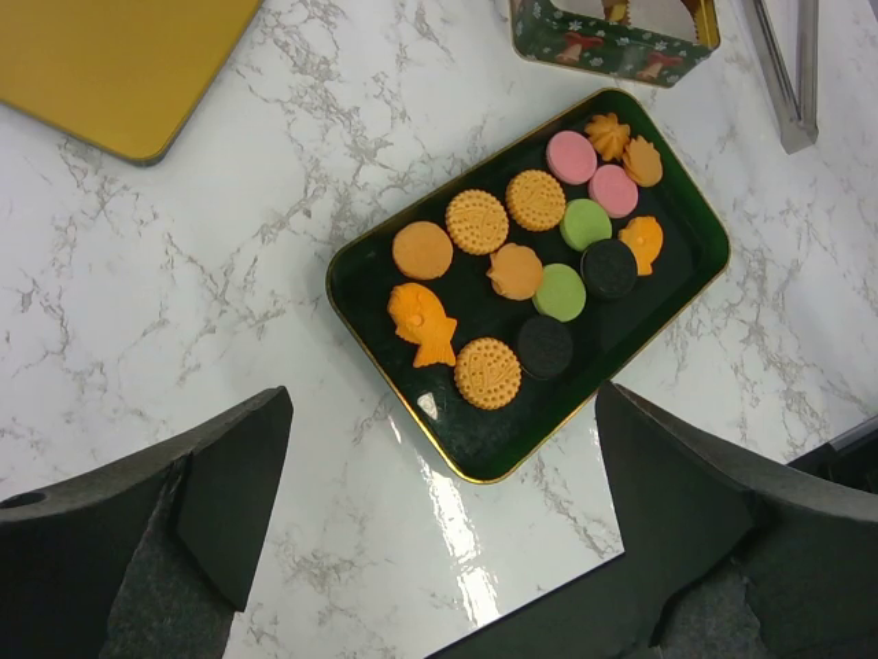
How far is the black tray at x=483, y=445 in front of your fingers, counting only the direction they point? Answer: Roughly 9.4 centimeters ahead of the tips.
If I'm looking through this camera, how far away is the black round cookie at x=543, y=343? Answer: It's 38.3 centimeters away.
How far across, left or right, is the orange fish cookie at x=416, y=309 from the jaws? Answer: Estimate: 1.8 centimeters to the left.
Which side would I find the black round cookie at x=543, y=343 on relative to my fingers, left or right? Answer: right
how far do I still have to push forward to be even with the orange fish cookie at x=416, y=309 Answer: It's 15.5 centimeters.
